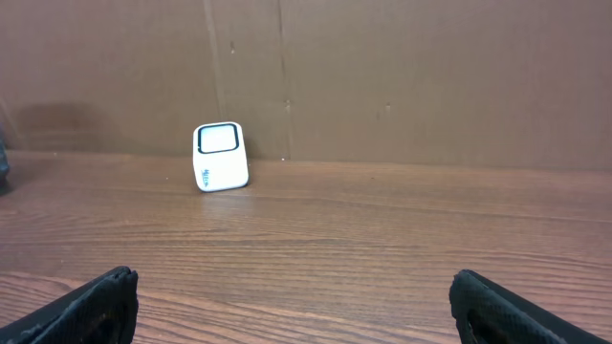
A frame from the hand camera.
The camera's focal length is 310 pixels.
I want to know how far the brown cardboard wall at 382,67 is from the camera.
About 0.551 m.

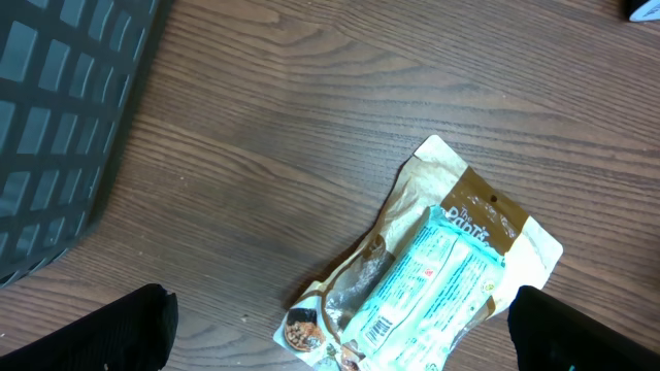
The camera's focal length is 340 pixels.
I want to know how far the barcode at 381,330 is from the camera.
About 0.255 m.

